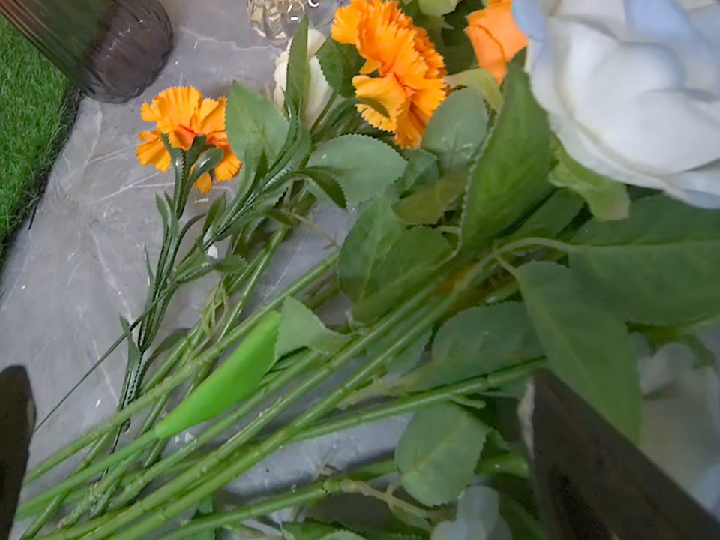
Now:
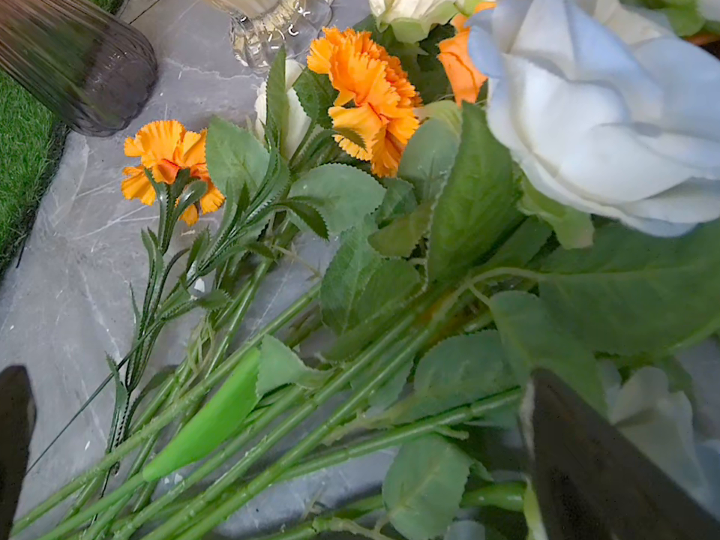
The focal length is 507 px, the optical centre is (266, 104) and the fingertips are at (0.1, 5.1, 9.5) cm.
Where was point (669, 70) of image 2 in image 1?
out of view
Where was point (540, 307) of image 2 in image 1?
[569, 277]
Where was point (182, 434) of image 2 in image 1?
[194, 395]
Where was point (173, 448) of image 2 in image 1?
[185, 408]
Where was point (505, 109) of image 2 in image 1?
[549, 74]
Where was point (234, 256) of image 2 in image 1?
[251, 223]
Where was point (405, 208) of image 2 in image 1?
[427, 180]
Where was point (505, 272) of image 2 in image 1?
[535, 243]
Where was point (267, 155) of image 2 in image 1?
[287, 124]
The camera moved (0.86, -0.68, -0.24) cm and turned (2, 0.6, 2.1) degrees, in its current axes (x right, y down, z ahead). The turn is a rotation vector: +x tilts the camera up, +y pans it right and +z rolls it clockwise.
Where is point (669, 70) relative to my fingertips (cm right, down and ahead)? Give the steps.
Same point in image 1: out of view, so can't triangulate
Depth ≈ 12.8 cm
Right of the camera = (x - centre x) × depth / focal length = (669 - 266) × 12.8 / 507 = 10.2 cm
Down from the camera = (y - centre y) × depth / focal length = (70 - 104) × 12.8 / 507 = -0.9 cm
Offset = (right, down, depth) - fingertips = (10.2, -0.9, 12.8) - (0.1, 5.1, 9.5) = (10.1, -6.0, 3.3) cm
Between the fingers? no
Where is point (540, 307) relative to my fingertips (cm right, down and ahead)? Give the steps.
Same point in image 1: (569, 277)
Lens distortion: small
Corrected for the turn = (569, 277) rotated by (-2, -0.6, -2.1) degrees = (572, 285)
Parallax in x = 572 - 540 = 32 px
Pixels from centre = 572 - 266 = 306 px
Depth = (focal length × move right - pixels from centre × move ahead) / parallax = (507 × 0.86 - 306 × (-0.24)) / 32 = (436.02 - (-73.44)) / 32 = 509.46 / 32 = 15.9 cm
Right of the camera ≈ 8.6 cm
Down from the camera ≈ 5.9 cm
Offset = (right, down, depth) - fingertips = (8.6, 5.9, 15.9) - (0.1, 5.1, 9.5) = (8.5, 0.8, 6.4) cm
Between the fingers? no
